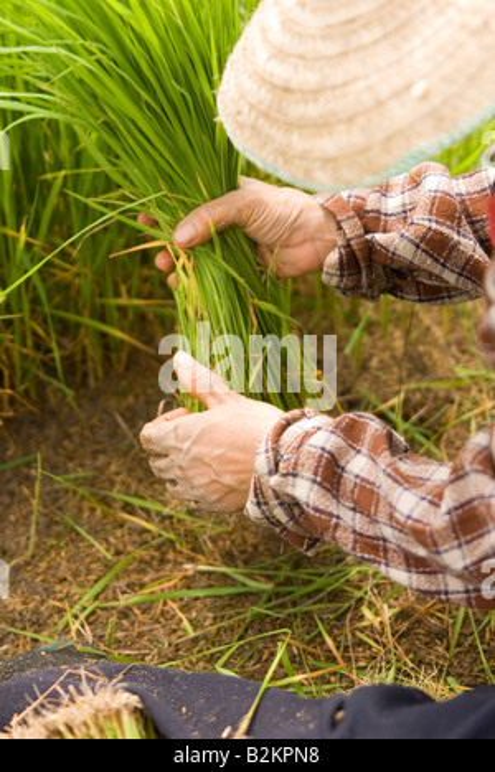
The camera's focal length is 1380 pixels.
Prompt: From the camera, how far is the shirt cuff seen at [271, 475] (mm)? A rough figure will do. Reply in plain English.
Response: I'd estimate 1115 millimetres.

